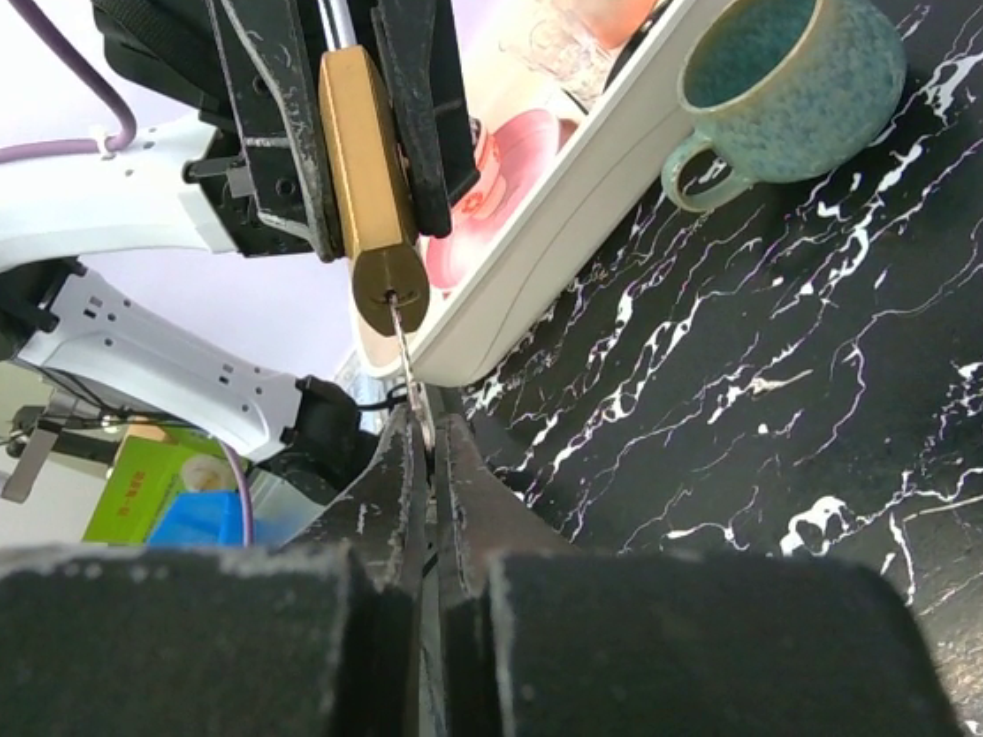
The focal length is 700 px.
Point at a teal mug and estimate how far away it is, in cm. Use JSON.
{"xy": [792, 82], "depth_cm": 34.9}
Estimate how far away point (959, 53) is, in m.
0.366
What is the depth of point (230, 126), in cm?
32.9
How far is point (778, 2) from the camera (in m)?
0.399
